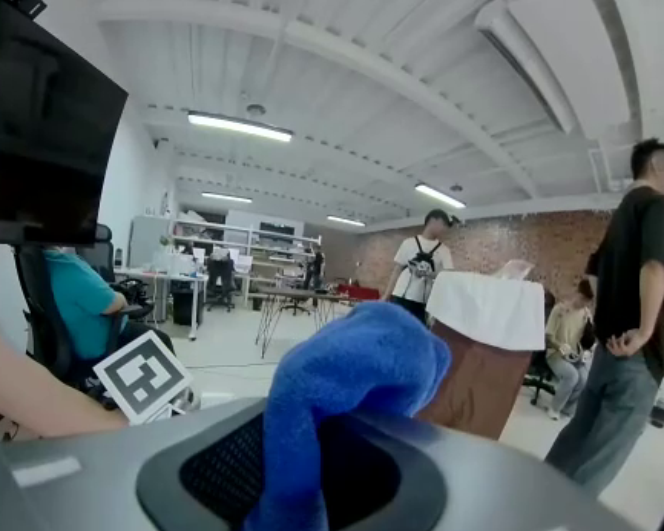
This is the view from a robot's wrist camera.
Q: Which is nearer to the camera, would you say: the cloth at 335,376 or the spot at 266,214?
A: cloth at 335,376
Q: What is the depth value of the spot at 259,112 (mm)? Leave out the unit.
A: 2095
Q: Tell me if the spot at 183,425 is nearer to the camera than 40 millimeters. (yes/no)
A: No
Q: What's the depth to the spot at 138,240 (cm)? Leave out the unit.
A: 248.2
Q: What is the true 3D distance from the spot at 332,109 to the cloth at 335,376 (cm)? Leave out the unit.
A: 315.5
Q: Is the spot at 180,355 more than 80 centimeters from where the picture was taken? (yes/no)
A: Yes
